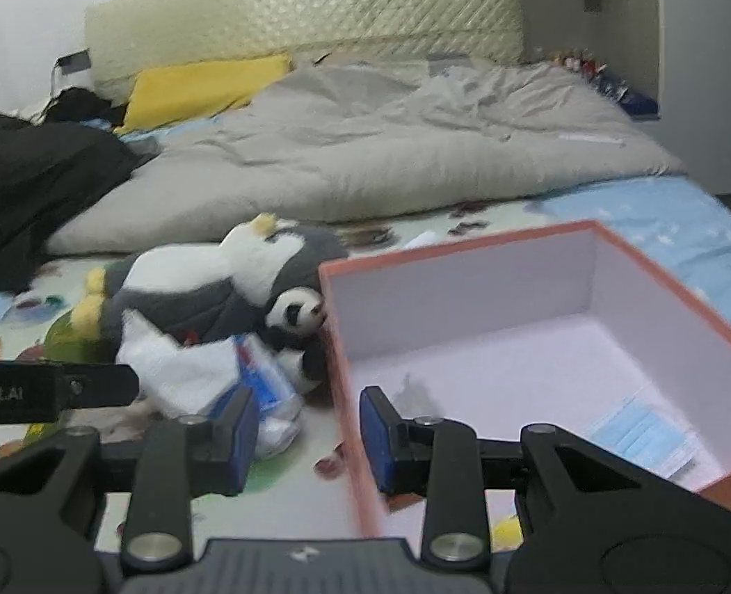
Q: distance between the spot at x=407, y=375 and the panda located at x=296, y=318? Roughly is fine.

13 centimeters

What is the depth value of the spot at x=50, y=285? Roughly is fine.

74 centimeters

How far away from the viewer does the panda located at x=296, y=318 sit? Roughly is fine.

49 centimeters

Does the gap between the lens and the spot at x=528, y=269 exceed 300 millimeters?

yep

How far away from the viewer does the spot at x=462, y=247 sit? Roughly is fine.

52 centimeters

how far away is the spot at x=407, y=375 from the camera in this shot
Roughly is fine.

52 centimeters

